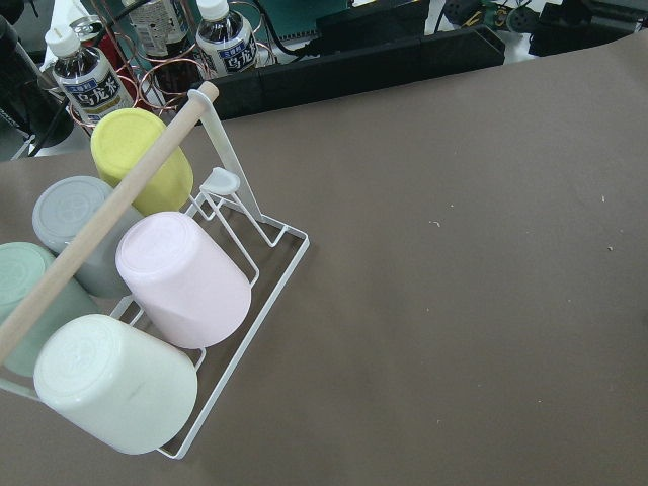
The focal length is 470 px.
Q1. The spot at pixel <423, 384> — depth? No need to be exact. Tell me briefly.
A1. Depth: 40 cm.

Q2. Next: the spot at pixel <528, 224> or the spot at pixel <513, 370>, which is closer to the camera? Answer in a sentence.
A2. I'd say the spot at pixel <513, 370>.

Q3. Of the two, the spot at pixel <402, 270> and the spot at pixel <419, 50>, which is closest to the camera? Answer in a sentence.
A3. The spot at pixel <402, 270> is in front.

Q4. the spot at pixel <461, 70> further from lens than the spot at pixel <540, 366>
A4. yes

